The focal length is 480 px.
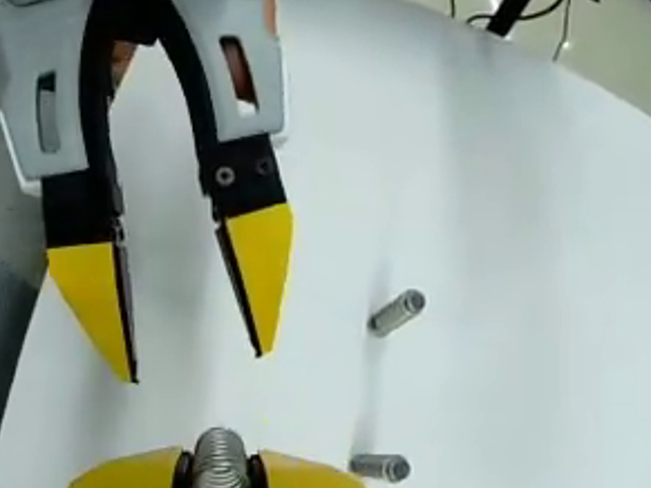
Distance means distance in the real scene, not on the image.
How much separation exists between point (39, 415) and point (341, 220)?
0.239 meters

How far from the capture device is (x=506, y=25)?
62.7 centimetres

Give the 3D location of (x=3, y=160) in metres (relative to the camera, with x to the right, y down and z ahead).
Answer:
(-0.189, -0.052, 0.233)

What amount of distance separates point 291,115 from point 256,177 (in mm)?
239

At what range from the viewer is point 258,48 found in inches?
5.49

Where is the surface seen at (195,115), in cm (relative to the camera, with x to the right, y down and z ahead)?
(-4.0, -4.2, 14.4)

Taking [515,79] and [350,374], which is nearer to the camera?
[350,374]

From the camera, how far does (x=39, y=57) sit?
0.116 metres

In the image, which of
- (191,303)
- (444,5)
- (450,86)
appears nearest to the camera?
(191,303)

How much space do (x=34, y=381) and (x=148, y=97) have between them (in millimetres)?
228

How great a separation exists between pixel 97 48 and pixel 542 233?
38.1cm

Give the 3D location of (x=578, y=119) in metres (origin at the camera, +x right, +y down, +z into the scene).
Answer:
(0.308, -0.142, 0.493)

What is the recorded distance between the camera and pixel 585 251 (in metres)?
0.407

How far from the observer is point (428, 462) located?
28.7 cm

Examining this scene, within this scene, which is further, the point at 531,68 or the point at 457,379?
the point at 531,68

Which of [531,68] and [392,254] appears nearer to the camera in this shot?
[392,254]

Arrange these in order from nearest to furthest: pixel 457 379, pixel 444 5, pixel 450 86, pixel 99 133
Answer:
pixel 99 133 < pixel 457 379 < pixel 450 86 < pixel 444 5

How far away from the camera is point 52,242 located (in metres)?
0.124

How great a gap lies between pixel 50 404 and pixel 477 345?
0.950 ft

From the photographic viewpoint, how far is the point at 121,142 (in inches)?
12.43

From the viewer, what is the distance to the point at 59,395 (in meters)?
0.236

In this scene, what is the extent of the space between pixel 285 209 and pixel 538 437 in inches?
11.58

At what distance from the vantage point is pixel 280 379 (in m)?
0.281
